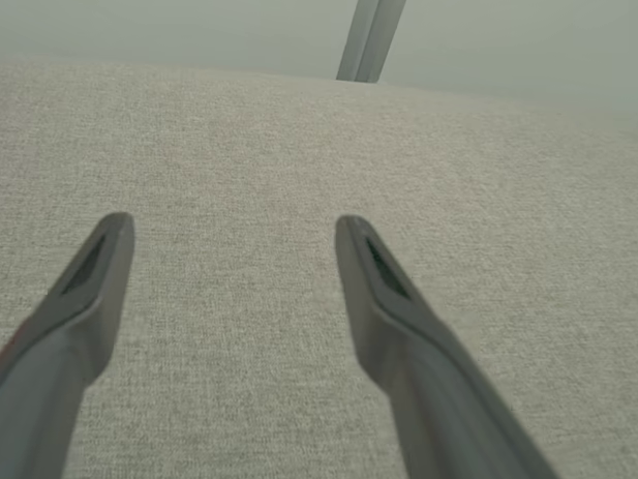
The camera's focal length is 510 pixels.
Q1. Please tell me the depth of point [517, 165] as seen from the camera. (Unit: cm)
A1. About 38.3 centimetres.

Q2. From this vantage point, how far off is point [492, 260] in cm?
A2. About 28.9 centimetres.

Q3. At what distance from the camera does point [621, 63] appear in cm?
A3. About 89.9 centimetres.

Q4. Distance of point [360, 471] relative to point [492, 260] in cm?
A4. About 14.5 centimetres.

Q5. I'm trying to figure out if point [572, 124] or point [360, 471] is closer to the camera. Which?
A5. Point [360, 471].

Q6. camera distance: point [40, 8] less than point [217, 412]? Reply YES or NO.
A6. NO.

Q7. Can you measure point [572, 124] to point [217, 412] in cm?
A7. About 43.3 centimetres.

